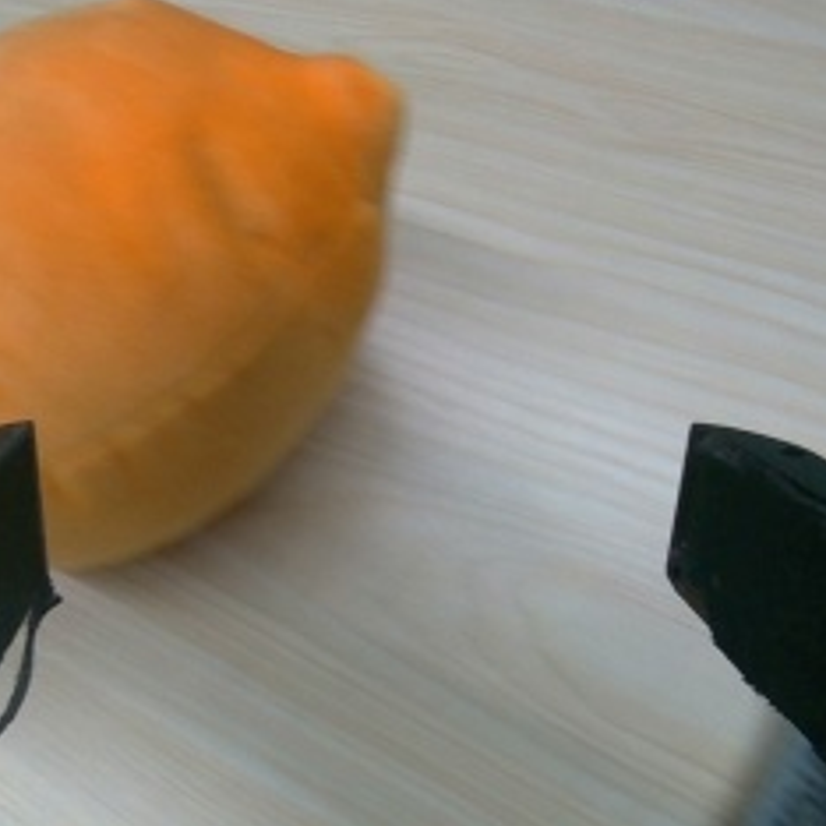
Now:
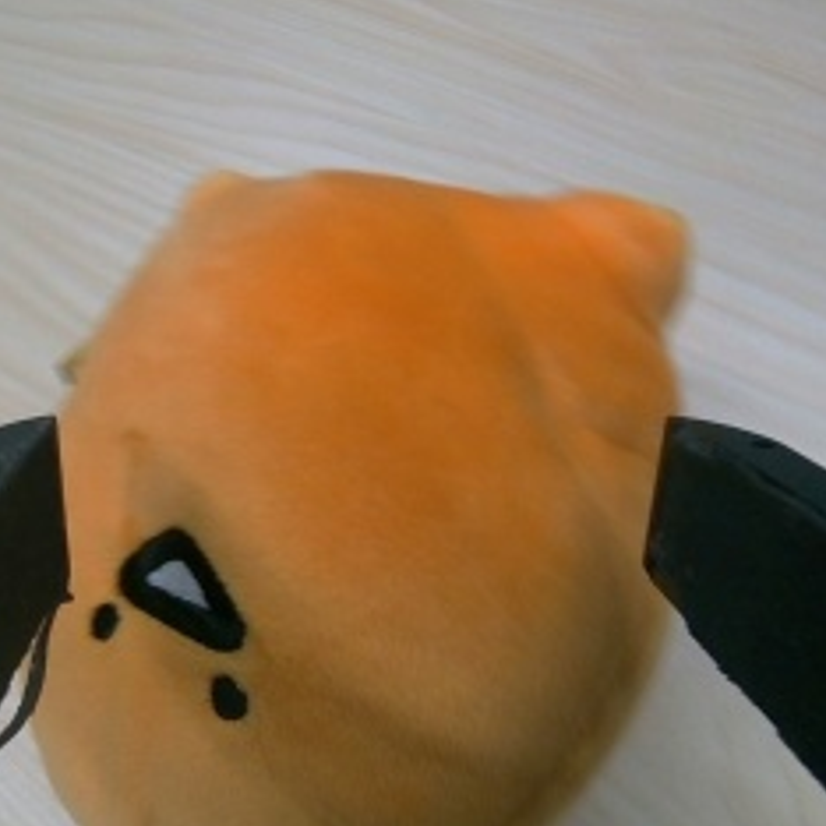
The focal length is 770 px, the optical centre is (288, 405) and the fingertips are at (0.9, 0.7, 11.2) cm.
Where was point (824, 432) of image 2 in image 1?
[538, 327]
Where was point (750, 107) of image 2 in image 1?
[460, 77]
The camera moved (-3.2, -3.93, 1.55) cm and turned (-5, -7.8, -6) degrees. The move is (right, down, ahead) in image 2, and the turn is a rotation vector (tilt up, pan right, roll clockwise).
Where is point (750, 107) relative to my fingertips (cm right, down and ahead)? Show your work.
Same point in image 1: (460, 77)
Lens distortion: small
With the camera's turn undone = (460, 77) rotated by (5, 7.8, 6) degrees = (625, 5)
Shift in x = 625 - 750 = -125 px
Pixels from centre = 625 - 288 = 337 px
Depth = (focal length * move right - pixels from centre * move ahead) / shift = (770 * (-3.2) - 337 * 1.55) / (-125) = (-2464 - 522.35) / (-125) = -2986.35 / (-125) = 23.9 cm
Right of the camera: about 14.5 cm
Down from the camera: about -9.3 cm
From the fingertips = (right, down, depth) - fingertips = (14.5, -9.3, 23.9) - (0.9, 0.7, 11.2) = (13.6, -10.0, 12.7) cm
If I closed now, would that point be between the fingertips? no
